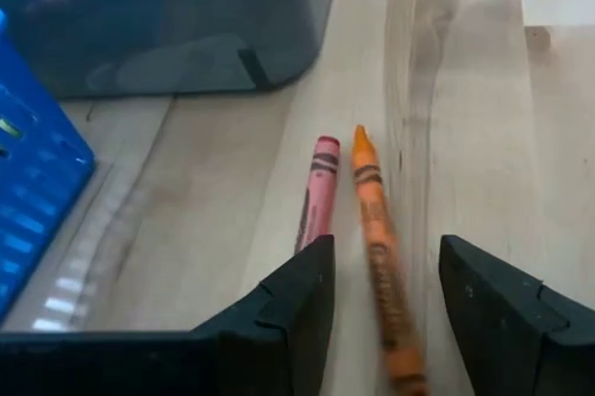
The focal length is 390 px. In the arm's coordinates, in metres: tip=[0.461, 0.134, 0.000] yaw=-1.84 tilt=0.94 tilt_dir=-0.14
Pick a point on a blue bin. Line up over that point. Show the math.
Blue bin: at (13, 171)
Spot straight below the gripper: (390, 252)
Error right in the image: about -0.112 m
Error up in the image: about 0.024 m
Image right, in the arm's axes = (cos(yaw), sin(yaw)) = (cos(-1.84), sin(-1.84)) = (-0.266, -0.964)
Image up, in the arm's axes = (-sin(yaw), cos(yaw)) = (0.964, -0.266)
Move = error right * image right + error up * image up = -0.112 * (-0.266, -0.964) + 0.024 * (0.964, -0.266) = (0.053, 0.102) m
New position = tip + move = (0.461, 0.134) + (0.053, 0.102) = (0.514, 0.236) m
Distance to move = sqrt(0.053^2 + 0.102^2) = 0.115 m
Lined up before the move (within 0.02 m)? 0.115 >= 0.02, so no
